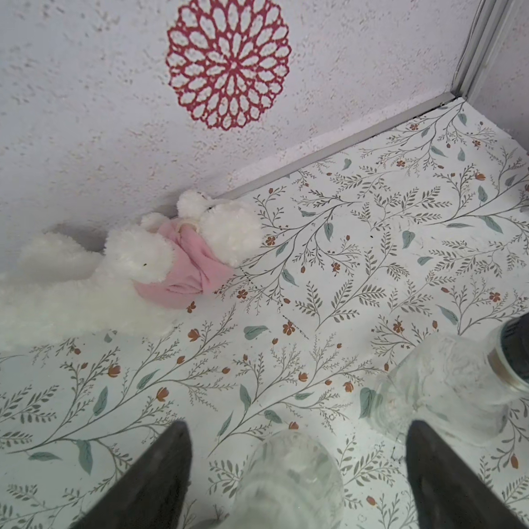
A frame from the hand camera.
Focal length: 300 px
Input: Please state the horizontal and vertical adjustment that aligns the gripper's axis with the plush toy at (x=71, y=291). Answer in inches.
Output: The gripper should go 9.5 in left and 3.2 in down.
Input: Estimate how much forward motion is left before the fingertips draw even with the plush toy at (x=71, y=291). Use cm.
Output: About 20.8 cm.
